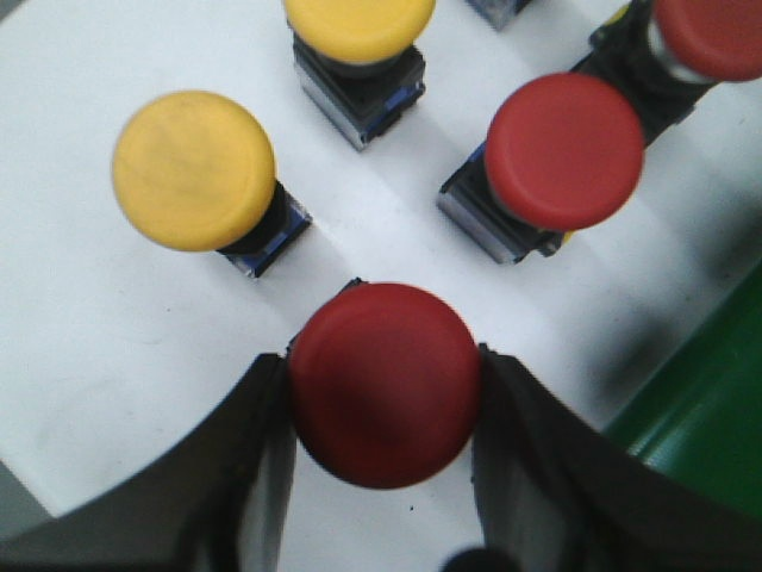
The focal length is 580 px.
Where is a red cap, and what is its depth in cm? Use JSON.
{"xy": [564, 137], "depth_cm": 14.0}
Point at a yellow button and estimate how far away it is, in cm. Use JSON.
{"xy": [194, 160], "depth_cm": 13.9}
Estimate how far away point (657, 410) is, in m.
0.146
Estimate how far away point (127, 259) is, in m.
0.210
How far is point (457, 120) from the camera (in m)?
0.219
